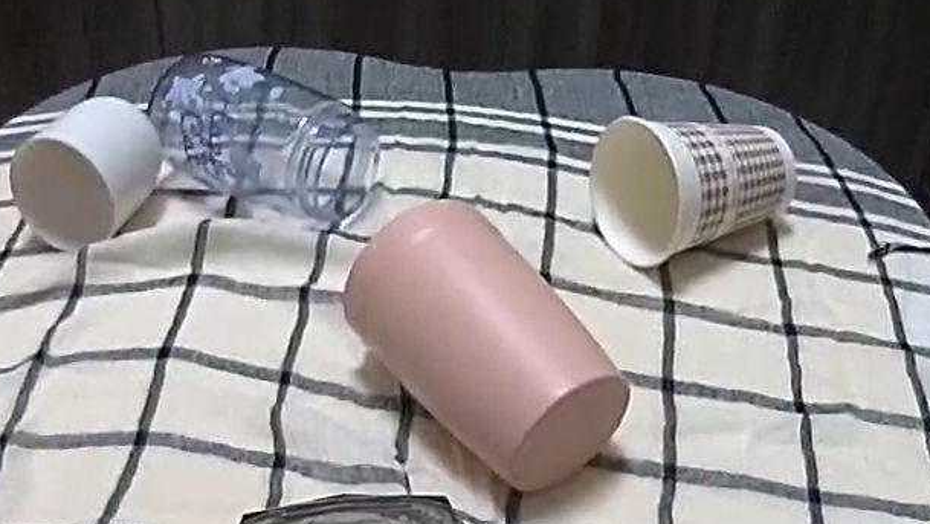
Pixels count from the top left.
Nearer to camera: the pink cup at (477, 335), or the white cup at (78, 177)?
pink cup
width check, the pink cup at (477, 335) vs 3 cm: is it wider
Yes.
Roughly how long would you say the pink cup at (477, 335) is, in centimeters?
12
